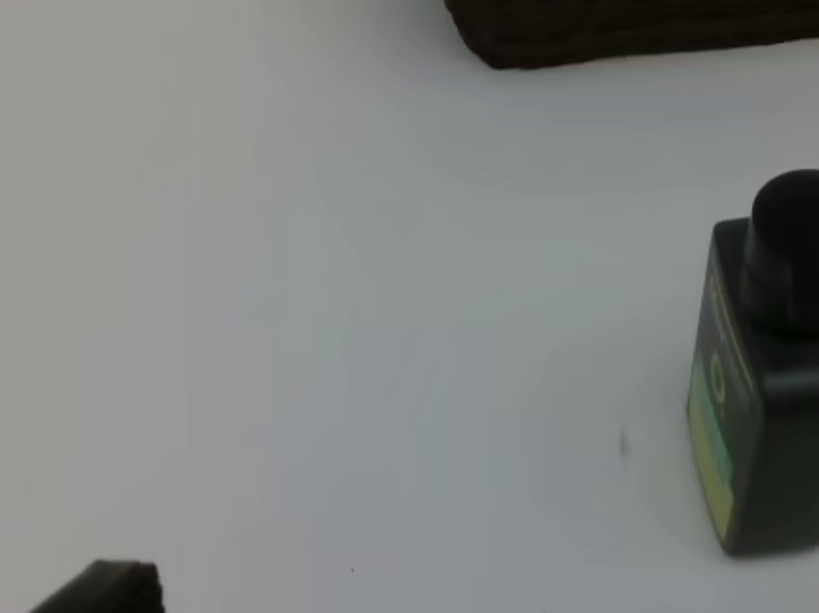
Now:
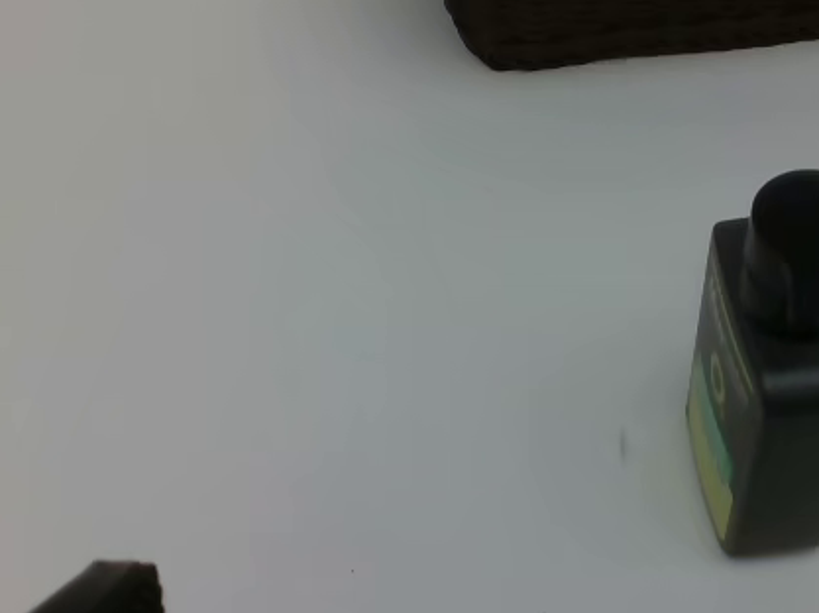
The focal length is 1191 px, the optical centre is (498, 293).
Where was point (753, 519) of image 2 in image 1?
[754, 519]
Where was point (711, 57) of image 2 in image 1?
[712, 56]
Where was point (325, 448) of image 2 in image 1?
[324, 448]
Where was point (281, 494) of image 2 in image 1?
[281, 493]
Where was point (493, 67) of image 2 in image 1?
[494, 66]
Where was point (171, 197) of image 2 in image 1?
[171, 196]
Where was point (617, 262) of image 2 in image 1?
[618, 261]
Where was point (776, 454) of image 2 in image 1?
[777, 454]
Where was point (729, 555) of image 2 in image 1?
[730, 554]
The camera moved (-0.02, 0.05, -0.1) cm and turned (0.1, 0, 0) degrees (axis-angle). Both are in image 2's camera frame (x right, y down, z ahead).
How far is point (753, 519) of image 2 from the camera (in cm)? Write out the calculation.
Match in image 1: (754, 519)
Lens distortion: small
With the camera's turn undone = (754, 519) rotated by (-0.1, 0, 0) degrees = (754, 521)
Shift in y = 521 − 519 = 2 px, too small to triangulate
Depth by eye ≈ 38.0 cm
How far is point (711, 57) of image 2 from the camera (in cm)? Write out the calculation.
Match in image 1: (712, 56)
Lens distortion: small
With the camera's turn undone = (712, 56) rotated by (-0.1, 0, 0) degrees = (712, 58)
Shift in x = 712 − 711 = 1 px, too small to triangulate
Depth by eye ≈ 55.2 cm
